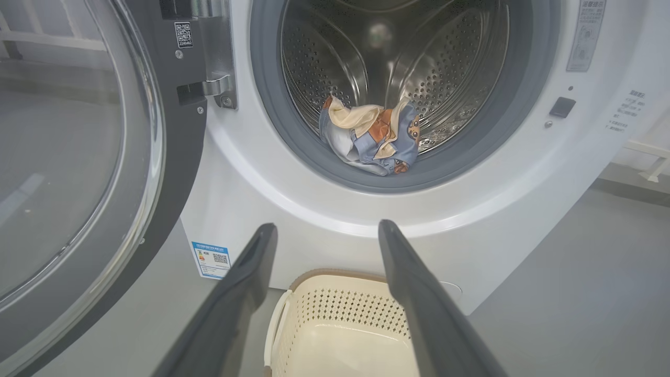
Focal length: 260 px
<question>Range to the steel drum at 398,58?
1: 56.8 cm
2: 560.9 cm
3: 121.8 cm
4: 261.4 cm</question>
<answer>1: 56.8 cm</answer>
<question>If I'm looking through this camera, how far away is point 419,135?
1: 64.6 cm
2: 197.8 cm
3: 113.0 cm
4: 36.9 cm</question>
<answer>4: 36.9 cm</answer>
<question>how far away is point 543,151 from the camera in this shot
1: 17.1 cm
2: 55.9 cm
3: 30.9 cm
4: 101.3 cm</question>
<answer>3: 30.9 cm</answer>
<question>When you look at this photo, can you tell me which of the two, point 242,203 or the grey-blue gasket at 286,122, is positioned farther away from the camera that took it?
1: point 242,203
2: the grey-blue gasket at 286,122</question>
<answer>1: point 242,203</answer>
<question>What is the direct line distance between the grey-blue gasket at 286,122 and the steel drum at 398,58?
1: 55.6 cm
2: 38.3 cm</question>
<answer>2: 38.3 cm</answer>
